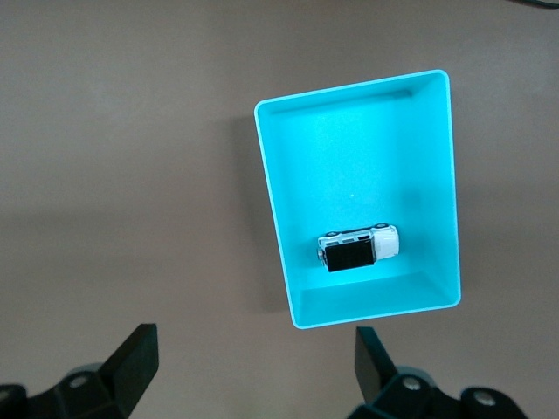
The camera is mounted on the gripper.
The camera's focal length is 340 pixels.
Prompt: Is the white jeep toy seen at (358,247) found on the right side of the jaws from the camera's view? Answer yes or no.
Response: yes

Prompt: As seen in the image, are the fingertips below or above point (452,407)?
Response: above

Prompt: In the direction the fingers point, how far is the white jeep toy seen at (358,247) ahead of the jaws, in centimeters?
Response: about 31.4 centimeters

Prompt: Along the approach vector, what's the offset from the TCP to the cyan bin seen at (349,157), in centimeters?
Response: about 36.9 centimeters

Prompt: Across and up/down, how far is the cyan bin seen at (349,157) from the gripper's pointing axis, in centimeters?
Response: 11.9 centimeters right; 10.0 centimeters up

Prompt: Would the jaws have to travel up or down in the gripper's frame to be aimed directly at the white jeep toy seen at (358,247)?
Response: down

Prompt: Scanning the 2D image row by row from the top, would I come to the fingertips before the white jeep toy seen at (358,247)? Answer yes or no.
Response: no

